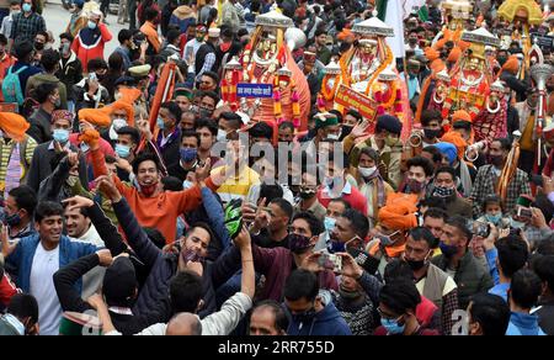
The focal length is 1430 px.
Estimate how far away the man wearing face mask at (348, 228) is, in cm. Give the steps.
Opposite edges: (345, 209), (345, 250)
True span ≈ 24.6 cm
Span in pixels = 250 − 209 = 41 px
Depth = focal length × true span / span in pixels = 1430 × 24.6 / 41 = 858.0 cm
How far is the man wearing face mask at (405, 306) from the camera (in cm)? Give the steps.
Opposite edges: (378, 308), (438, 308)
True span ≈ 30.0 cm
Span in pixels = 438 − 378 = 60 px
Depth = focal length × true span / span in pixels = 1430 × 30.0 / 60 = 715.0 cm
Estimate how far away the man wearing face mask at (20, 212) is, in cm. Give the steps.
Opposite edges: (20, 185), (20, 238)
True span ≈ 32.3 cm
Span in pixels = 238 − 185 = 53 px
Depth = focal length × true span / span in pixels = 1430 × 32.3 / 53 = 871.5 cm
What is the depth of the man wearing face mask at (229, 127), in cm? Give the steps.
Opposite edges: (225, 111), (225, 140)
True span ≈ 23.3 cm
Span in pixels = 140 − 111 = 29 px
Depth = focal length × true span / span in pixels = 1430 × 23.3 / 29 = 1148.9 cm
